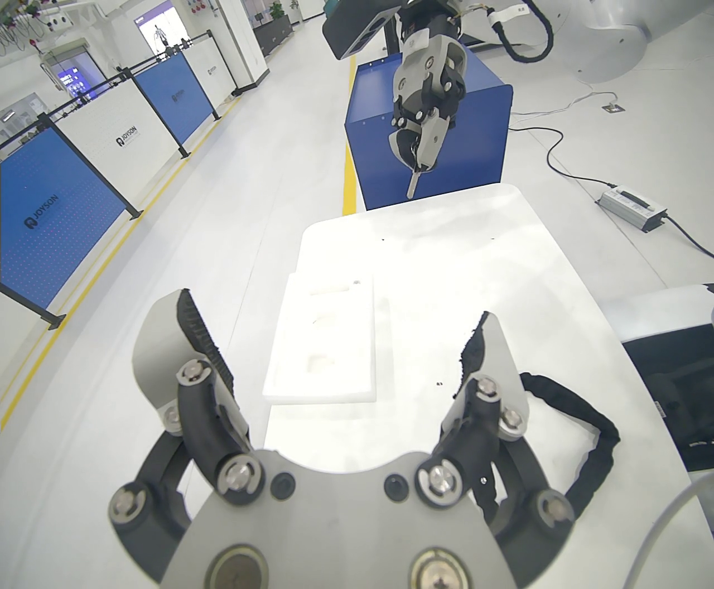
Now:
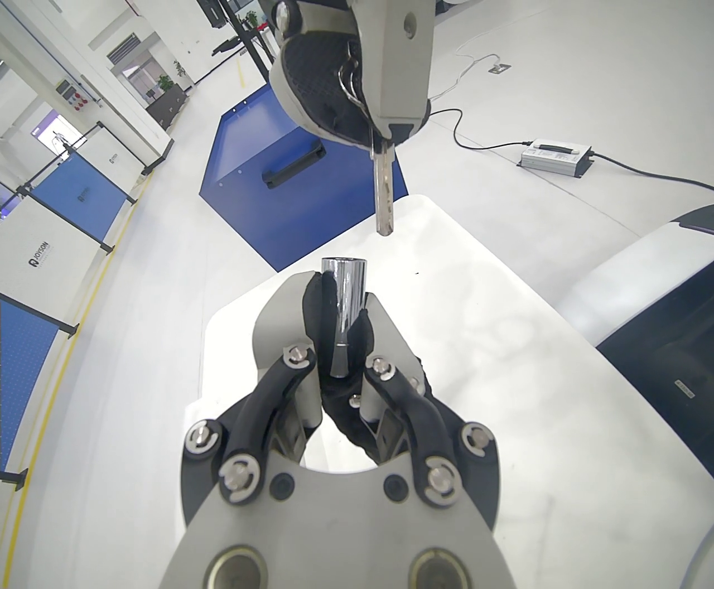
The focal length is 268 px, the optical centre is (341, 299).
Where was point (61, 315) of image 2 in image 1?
[130, 197]
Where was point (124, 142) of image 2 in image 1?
[225, 57]
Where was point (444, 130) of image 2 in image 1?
[540, 147]
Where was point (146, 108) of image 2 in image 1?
[253, 30]
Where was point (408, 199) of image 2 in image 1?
[499, 186]
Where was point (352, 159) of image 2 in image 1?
[470, 139]
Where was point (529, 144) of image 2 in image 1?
[613, 186]
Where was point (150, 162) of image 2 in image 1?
[242, 84]
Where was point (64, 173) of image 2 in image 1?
[167, 69]
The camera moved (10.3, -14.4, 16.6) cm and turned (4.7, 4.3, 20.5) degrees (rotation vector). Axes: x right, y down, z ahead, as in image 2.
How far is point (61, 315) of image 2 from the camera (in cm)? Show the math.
Match in image 1: (130, 197)
Lens distortion: too large to triangulate
Estimated depth ≈ 272.0 cm
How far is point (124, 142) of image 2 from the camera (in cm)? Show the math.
Match in image 1: (225, 57)
Lens distortion: too large to triangulate
Estimated depth ≈ 469.0 cm
